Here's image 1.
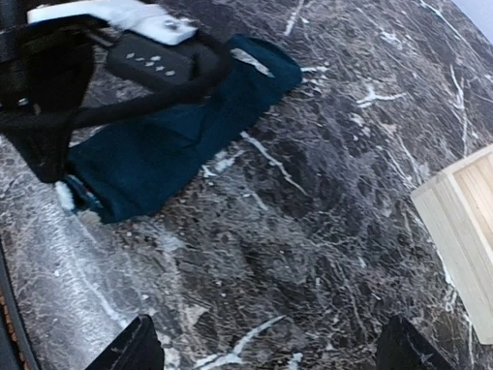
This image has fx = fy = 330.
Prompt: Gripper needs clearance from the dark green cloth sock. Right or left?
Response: right

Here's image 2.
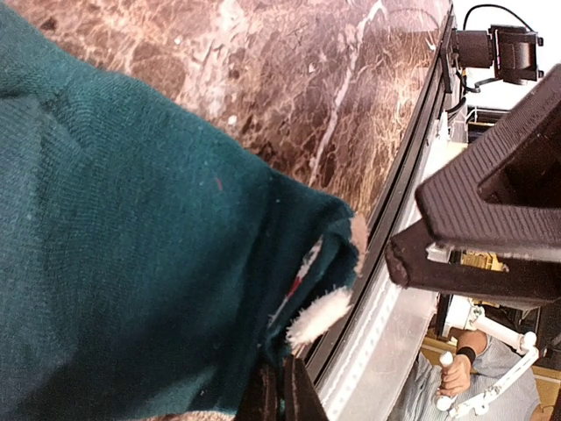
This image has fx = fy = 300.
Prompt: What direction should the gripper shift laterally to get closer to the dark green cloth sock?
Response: left

